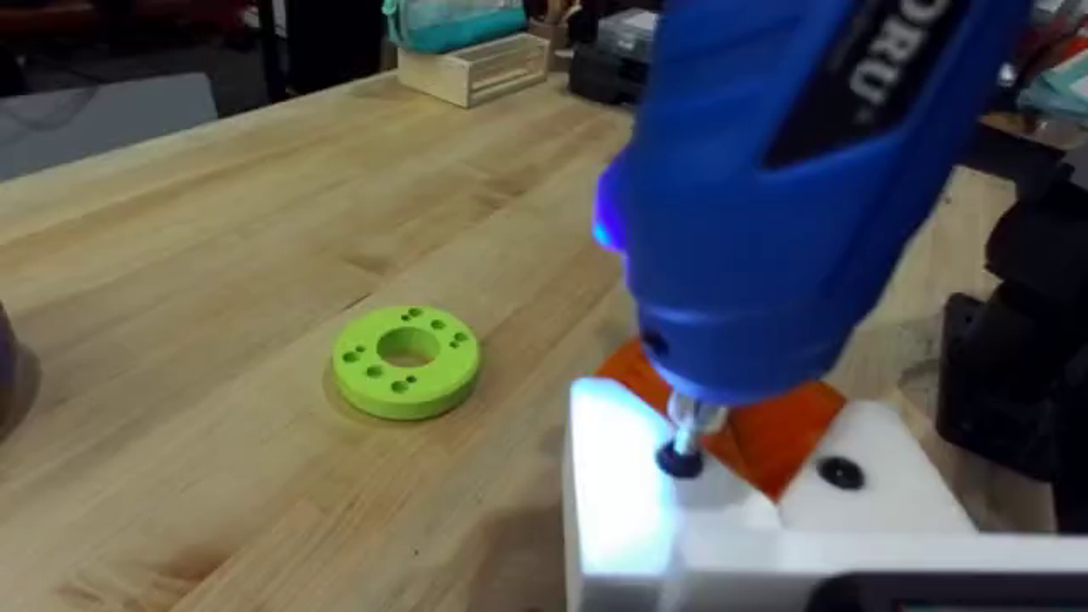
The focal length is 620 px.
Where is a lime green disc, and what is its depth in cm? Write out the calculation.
Location: (405, 354)
Edges: (334, 362), (478, 362)
Span in pixels = 478 - 334 = 144 px
True span ≈ 8.5 cm
Distance from the camera = focal length * true span / span in pixels = 620 * 8.5 / 144 = 36.6 cm
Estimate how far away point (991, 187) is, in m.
0.792
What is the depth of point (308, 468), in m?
0.327
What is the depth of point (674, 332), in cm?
10.1
